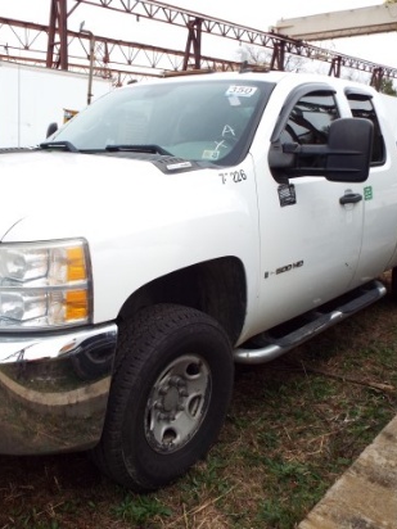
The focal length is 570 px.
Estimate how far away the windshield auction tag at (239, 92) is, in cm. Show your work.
Edge pixels: (226, 90), (255, 92)
Actual span ≈ 16.4 cm
Span in the image = √((255 − 226)² + (92 − 90)²) = 29 px
Depth = focal length × actual span ÷ span in the image = 570 × 16.4 ÷ 29 = 322.3 cm
